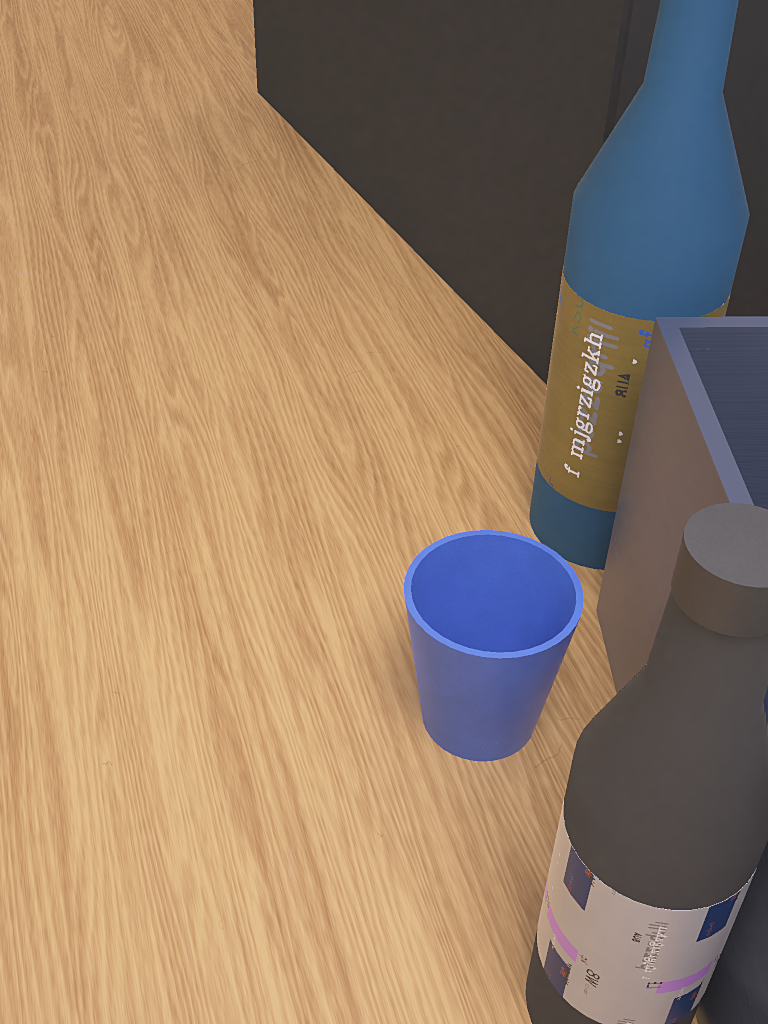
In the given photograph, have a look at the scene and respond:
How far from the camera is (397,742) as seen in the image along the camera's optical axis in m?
0.525

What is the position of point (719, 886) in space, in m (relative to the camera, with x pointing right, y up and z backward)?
(0.095, -0.106, -0.334)

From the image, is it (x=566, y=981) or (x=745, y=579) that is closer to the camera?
(x=745, y=579)

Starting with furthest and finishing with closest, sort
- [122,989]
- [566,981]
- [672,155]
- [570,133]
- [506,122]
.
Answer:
[506,122], [570,133], [672,155], [122,989], [566,981]

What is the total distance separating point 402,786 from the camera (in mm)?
507

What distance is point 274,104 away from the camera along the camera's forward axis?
103.5 centimetres

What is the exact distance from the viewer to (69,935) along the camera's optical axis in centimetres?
45.3

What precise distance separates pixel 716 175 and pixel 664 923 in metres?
0.297

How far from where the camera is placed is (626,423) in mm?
548

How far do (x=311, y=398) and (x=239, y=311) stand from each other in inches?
4.34

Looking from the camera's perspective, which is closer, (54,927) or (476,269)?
(54,927)

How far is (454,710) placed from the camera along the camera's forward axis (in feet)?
1.617

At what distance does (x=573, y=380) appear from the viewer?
550 millimetres

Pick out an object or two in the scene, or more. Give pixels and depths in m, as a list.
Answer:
- bottle [665,799]: 0.319 m

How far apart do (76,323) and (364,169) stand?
26.2 centimetres

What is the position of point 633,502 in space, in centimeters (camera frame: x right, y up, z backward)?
(10.8, 0.4, -51.4)

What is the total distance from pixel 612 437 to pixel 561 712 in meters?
0.130

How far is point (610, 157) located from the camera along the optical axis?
1.620 feet
